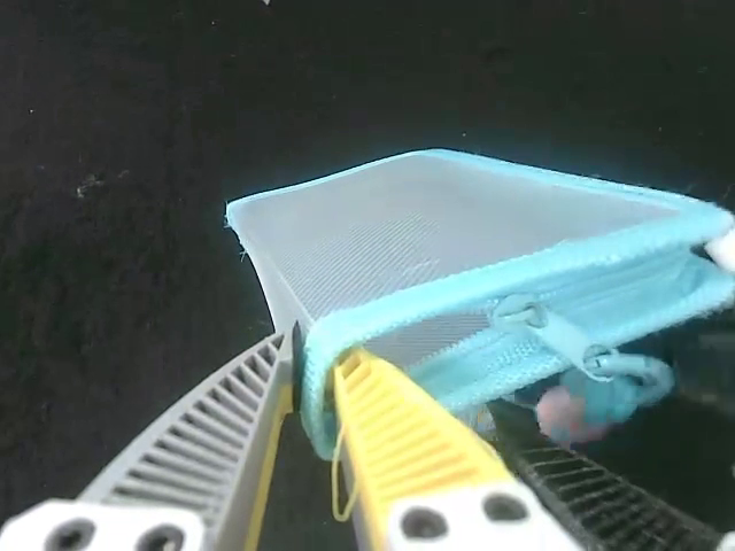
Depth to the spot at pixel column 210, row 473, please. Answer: Looks like 8.8 centimetres.
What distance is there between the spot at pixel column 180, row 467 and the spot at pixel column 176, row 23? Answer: 43.2 centimetres
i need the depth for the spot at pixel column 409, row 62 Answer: The depth is 39.0 centimetres.
